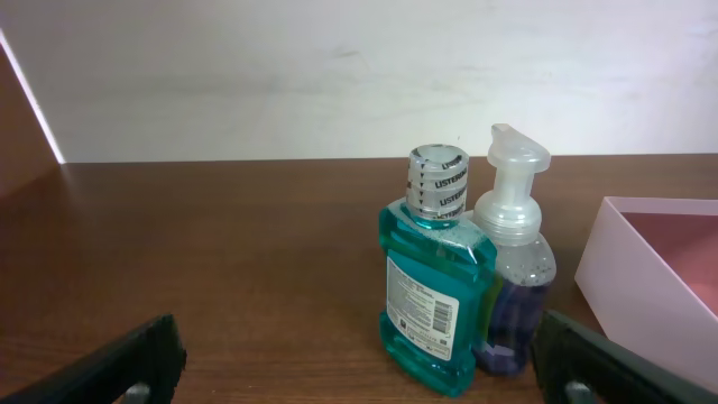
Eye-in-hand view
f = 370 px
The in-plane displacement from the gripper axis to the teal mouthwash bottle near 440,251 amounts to 44 mm right and 39 mm down.
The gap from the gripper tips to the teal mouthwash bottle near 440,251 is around 113 mm.
